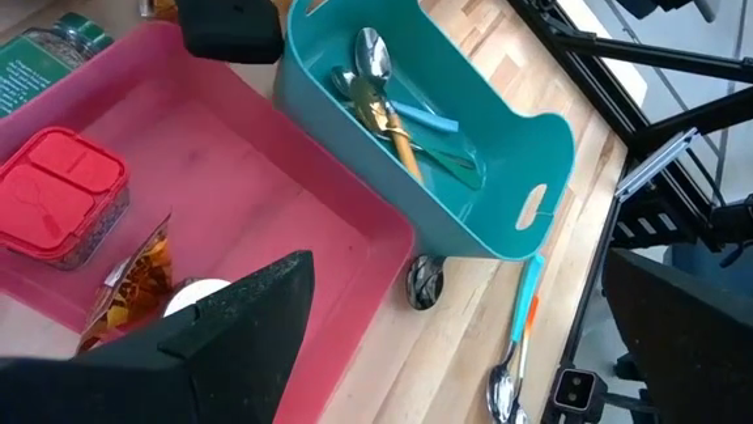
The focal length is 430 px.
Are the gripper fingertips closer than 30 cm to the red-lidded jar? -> yes
